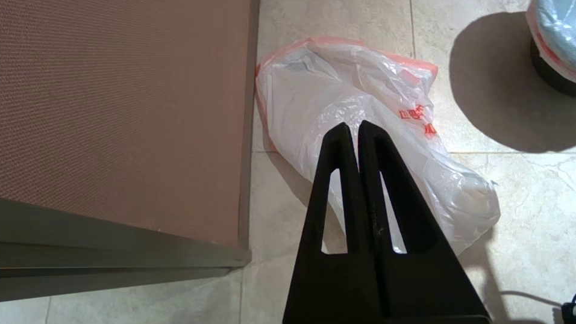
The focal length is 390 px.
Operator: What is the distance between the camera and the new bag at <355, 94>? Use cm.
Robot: 62.4 cm
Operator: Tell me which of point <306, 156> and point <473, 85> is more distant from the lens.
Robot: point <473, 85>
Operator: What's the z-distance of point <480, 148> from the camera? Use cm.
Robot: 67.9 cm
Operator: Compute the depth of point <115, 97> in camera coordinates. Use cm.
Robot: 28.0 cm
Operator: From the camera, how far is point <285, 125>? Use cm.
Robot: 59.9 cm
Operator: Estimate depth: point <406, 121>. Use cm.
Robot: 62.8 cm
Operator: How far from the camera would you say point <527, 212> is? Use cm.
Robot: 64.2 cm
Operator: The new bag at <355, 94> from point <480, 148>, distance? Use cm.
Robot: 25.6 cm
